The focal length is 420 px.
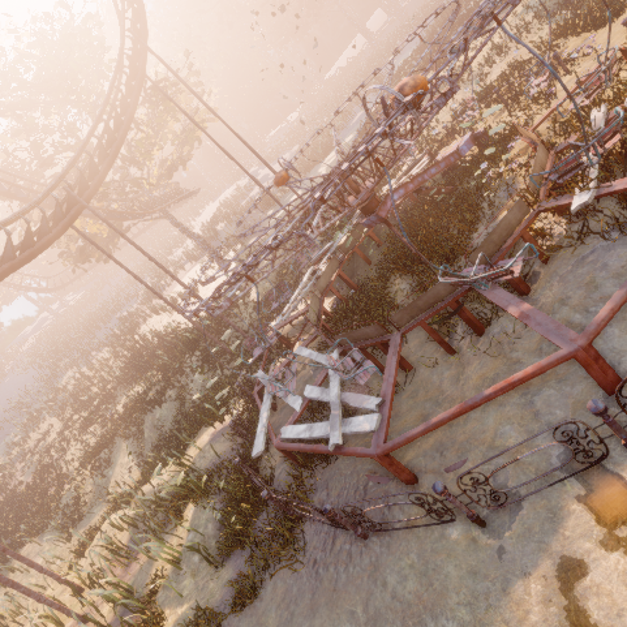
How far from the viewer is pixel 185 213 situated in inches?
2577

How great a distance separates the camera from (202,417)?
14758 mm

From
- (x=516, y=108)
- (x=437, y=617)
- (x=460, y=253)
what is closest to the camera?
(x=437, y=617)

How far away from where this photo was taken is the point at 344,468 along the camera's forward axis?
846cm

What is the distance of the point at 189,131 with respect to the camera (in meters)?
28.6

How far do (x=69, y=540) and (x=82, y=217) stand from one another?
1780 cm

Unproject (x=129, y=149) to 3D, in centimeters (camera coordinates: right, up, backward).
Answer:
(-1173, 1044, -2537)

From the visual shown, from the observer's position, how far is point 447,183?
12455mm

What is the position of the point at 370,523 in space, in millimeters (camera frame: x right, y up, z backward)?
(903, -3421, -7009)

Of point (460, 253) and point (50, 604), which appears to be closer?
point (460, 253)

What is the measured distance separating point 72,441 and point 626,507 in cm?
2920

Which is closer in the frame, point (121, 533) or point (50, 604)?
point (50, 604)

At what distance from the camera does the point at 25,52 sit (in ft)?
71.5

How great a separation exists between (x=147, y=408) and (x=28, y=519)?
9274mm

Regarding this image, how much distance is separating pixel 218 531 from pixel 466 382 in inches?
293

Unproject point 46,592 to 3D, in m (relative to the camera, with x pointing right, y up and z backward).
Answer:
(-11.05, -11.46, -16.71)

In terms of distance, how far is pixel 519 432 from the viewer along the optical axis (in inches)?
245

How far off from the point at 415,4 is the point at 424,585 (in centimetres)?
8791

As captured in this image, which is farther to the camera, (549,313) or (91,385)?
(91,385)

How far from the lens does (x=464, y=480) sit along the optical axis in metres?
6.36

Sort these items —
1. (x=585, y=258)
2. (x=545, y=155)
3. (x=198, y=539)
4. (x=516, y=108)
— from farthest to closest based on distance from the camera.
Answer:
(x=516, y=108) → (x=198, y=539) → (x=545, y=155) → (x=585, y=258)

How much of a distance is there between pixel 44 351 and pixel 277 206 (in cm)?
3279

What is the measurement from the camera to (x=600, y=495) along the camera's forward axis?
4973mm
